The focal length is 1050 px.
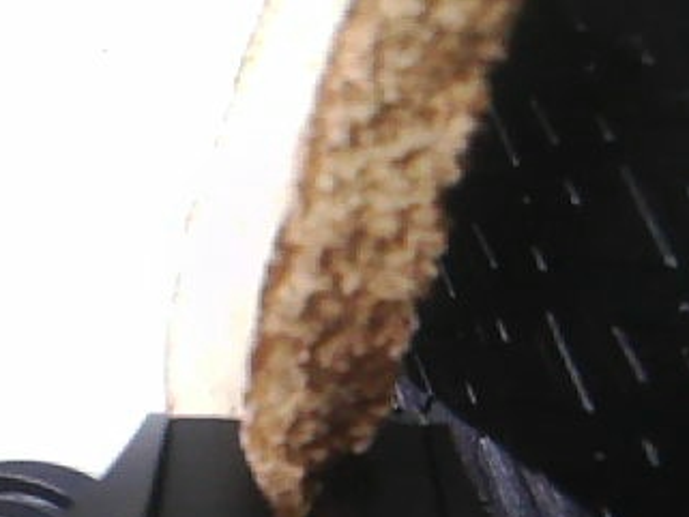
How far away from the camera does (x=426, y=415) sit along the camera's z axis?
0.617ft

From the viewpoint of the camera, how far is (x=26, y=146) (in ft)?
1.565

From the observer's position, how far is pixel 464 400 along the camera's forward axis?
183 millimetres

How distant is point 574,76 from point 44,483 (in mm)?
136

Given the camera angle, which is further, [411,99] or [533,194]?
[533,194]

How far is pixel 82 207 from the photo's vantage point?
42.9cm

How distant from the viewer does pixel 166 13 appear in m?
0.388

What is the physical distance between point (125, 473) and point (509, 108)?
0.355 ft

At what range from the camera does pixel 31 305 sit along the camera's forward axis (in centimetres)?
45.9

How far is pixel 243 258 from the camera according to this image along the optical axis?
0.123 meters

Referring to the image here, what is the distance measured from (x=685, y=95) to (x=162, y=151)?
256mm

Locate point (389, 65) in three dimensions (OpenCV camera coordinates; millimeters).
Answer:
(4, -15, 82)

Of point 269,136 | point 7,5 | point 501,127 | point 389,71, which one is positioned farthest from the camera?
point 7,5

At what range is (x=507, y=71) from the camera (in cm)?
18.3

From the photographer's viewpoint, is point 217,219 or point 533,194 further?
point 533,194

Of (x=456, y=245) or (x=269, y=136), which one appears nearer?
(x=269, y=136)

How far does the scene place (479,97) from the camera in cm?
8.5

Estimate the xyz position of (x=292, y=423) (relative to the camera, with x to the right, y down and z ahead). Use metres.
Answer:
(-0.005, 0.015, 0.097)

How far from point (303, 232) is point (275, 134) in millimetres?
30

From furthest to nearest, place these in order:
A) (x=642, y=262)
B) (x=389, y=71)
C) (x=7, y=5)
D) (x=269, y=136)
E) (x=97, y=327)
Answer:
(x=7, y=5) → (x=97, y=327) → (x=642, y=262) → (x=269, y=136) → (x=389, y=71)

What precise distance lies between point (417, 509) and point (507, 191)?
0.093m

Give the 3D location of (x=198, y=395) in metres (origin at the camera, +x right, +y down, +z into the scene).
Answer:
(-0.018, 0.017, 0.131)
